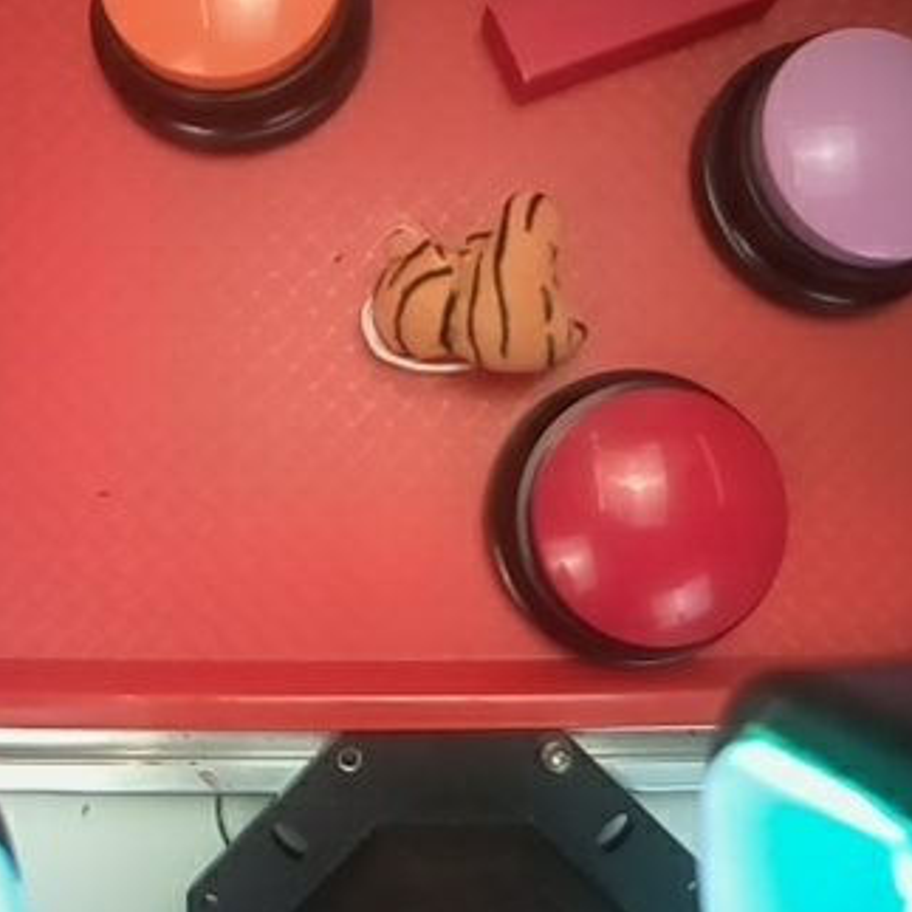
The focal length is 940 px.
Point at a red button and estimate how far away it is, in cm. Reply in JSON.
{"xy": [653, 506], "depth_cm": 24.8}
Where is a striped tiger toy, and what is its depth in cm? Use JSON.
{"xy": [475, 300], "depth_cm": 25.2}
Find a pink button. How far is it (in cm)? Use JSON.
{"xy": [868, 145], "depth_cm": 25.8}
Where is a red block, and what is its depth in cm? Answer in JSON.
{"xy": [631, 9], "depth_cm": 28.2}
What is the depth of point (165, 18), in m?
0.258
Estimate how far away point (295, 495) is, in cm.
28.3
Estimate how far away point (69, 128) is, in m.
0.288
